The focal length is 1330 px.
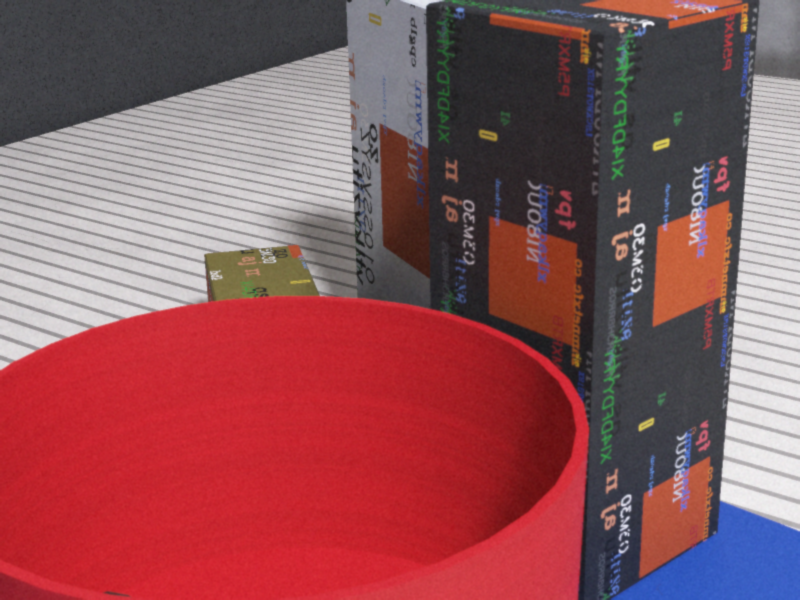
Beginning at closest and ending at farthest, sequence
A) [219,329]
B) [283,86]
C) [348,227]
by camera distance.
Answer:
1. [219,329]
2. [348,227]
3. [283,86]

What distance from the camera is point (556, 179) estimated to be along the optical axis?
38.0 cm

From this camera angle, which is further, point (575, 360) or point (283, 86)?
point (283, 86)

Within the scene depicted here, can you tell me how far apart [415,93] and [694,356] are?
6.52 inches

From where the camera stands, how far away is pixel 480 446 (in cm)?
41.3

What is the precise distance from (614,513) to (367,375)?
0.09 meters

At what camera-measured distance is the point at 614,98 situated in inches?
14.27

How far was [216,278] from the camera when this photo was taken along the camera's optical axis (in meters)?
0.60

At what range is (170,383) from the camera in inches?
16.73

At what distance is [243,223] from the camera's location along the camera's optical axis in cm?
79.2

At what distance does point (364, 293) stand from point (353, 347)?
185mm

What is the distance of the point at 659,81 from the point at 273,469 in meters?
0.18

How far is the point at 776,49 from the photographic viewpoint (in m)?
2.78

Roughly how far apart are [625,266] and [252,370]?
0.415 ft

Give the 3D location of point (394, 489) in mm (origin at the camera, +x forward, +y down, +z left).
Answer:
(441, 63, 2)

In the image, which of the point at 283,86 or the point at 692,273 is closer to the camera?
the point at 692,273

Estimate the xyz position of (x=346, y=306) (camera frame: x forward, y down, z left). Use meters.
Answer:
(0.423, 0.002, 0.017)

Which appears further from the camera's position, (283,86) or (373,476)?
(283,86)

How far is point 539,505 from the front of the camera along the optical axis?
30.6 centimetres

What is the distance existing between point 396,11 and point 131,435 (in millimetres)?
206

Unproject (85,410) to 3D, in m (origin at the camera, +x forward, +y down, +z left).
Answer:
(0.408, 0.034, 0.096)

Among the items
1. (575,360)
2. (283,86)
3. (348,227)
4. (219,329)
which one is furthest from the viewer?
(283,86)

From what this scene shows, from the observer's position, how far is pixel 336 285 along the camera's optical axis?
69.7 centimetres
